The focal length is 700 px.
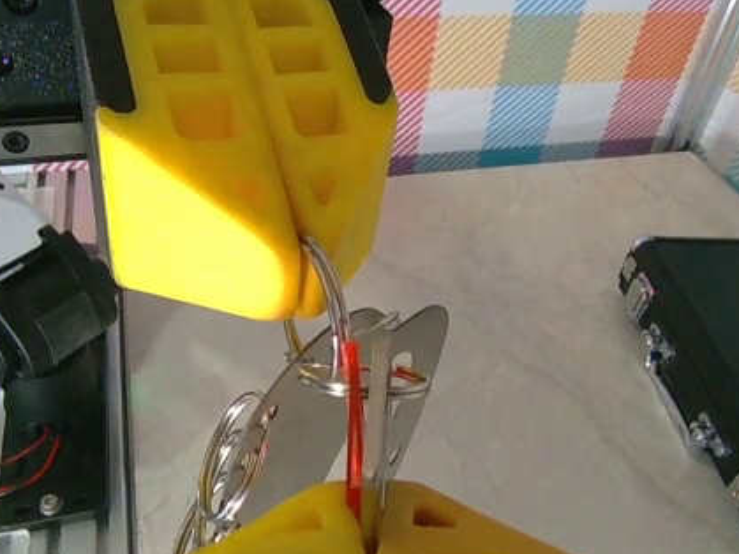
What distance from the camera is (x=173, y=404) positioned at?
53.1 cm

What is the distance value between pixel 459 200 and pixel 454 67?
154 mm

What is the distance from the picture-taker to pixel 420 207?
0.76 meters

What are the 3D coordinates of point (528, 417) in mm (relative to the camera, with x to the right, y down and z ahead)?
(126, 112, 556)

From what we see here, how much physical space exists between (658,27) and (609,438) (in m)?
0.54

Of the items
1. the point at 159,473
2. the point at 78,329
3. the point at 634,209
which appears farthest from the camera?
the point at 634,209

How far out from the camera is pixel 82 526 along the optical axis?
17.85 inches

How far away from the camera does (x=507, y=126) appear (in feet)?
2.84

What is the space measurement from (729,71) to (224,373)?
0.73m

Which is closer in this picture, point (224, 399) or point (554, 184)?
point (224, 399)

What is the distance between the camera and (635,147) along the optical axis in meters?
0.96

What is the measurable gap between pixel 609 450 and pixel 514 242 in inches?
9.93

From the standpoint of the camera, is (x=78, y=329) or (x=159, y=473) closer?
(x=78, y=329)

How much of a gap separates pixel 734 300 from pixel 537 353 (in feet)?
0.55

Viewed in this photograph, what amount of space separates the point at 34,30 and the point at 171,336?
1.522ft

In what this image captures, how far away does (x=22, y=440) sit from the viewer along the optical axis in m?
0.48

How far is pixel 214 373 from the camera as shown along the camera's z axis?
0.56m

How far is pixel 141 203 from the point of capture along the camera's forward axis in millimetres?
106

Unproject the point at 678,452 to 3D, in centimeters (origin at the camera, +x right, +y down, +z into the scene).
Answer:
(24.0, 13.7, 54.2)

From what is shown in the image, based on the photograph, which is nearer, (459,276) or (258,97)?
(258,97)

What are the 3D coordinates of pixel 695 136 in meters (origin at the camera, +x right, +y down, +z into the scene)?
(0.440, -0.189, 0.933)

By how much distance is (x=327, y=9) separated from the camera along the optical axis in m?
0.13

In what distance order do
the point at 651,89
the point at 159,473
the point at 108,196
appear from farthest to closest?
1. the point at 651,89
2. the point at 159,473
3. the point at 108,196
